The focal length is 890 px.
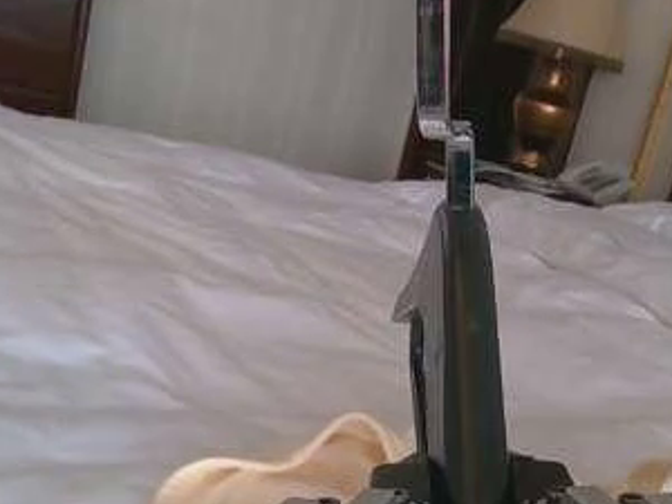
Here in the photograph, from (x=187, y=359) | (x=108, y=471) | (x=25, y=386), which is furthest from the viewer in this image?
(x=187, y=359)

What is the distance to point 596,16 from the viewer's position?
275.4cm

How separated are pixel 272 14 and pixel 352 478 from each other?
351.8 centimetres

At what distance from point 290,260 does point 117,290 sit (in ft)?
0.96

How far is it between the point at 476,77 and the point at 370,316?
128.54 inches

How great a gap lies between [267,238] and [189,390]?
1.773 feet

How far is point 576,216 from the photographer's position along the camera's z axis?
184.5cm

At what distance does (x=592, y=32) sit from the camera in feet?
9.03

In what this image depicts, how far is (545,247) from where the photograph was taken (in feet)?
5.23

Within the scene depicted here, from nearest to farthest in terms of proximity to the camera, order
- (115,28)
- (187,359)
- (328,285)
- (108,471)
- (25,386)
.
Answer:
(108,471), (25,386), (187,359), (328,285), (115,28)

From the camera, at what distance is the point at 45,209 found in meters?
1.11

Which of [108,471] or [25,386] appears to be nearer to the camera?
[108,471]

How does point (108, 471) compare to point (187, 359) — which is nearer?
point (108, 471)

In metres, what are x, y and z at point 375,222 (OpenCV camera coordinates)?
(0.070, -0.049, 1.520)

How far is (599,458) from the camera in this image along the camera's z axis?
2.511ft

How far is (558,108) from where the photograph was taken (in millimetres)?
2911

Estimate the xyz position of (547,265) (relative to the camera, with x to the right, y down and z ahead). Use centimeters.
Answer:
(37.7, 2.4, 153.8)

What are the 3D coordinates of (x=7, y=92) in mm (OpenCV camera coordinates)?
(-1090, -530, 3071)

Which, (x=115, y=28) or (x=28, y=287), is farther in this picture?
(x=115, y=28)

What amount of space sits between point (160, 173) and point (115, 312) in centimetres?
69.2

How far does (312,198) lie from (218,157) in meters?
0.22

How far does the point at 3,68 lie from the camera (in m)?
3.04

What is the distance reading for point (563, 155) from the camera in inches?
122.08
